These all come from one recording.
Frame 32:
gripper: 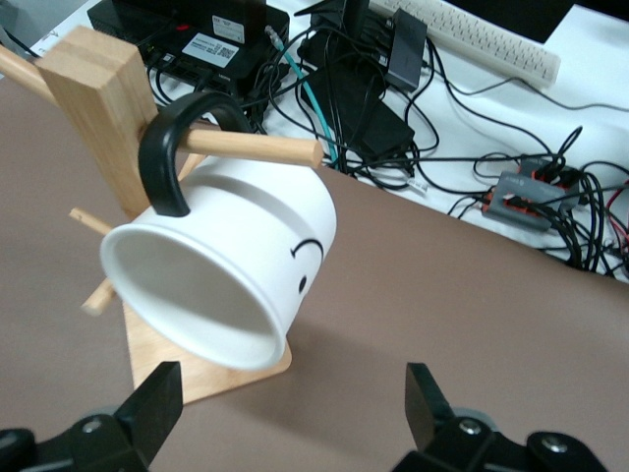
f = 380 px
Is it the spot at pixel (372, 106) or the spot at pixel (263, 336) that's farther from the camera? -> The farther one is the spot at pixel (372, 106).
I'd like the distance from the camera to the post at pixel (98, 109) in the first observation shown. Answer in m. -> Maybe 0.134 meters.
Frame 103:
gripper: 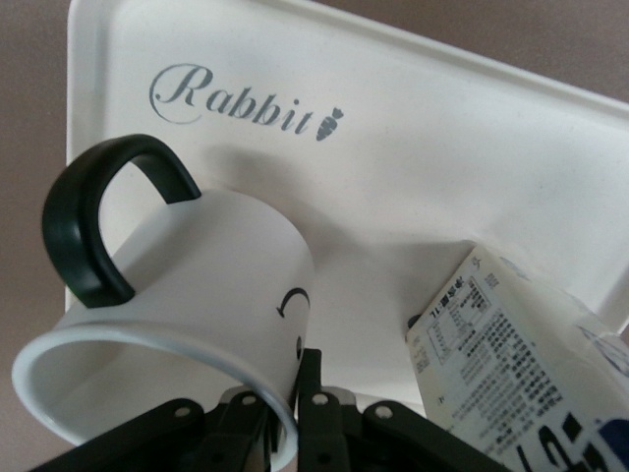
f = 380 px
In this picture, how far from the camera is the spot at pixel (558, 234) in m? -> It's about 0.203 meters away.
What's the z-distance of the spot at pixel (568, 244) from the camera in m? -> Depth: 0.205 meters.
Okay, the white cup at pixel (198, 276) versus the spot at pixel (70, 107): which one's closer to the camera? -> The white cup at pixel (198, 276) is nearer.
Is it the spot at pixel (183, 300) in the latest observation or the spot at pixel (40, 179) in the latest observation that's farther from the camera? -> The spot at pixel (40, 179) in the latest observation lies farther out.
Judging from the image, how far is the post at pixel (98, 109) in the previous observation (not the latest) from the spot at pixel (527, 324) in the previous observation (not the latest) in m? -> Looks like 0.512 meters.
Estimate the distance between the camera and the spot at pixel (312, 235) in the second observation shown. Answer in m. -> The camera is 0.200 meters from the spot at pixel (312, 235) in the second observation shown.
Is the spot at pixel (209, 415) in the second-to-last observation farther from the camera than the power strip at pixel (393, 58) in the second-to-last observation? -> nope
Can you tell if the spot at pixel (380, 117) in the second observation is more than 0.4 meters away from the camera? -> nope
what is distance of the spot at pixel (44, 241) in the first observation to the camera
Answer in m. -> Close to 0.446 meters.
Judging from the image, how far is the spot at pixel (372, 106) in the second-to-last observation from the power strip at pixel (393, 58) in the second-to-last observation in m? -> Roughly 0.116 meters in a straight line.
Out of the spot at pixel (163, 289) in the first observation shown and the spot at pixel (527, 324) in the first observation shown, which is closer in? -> I'd say the spot at pixel (163, 289) in the first observation shown.
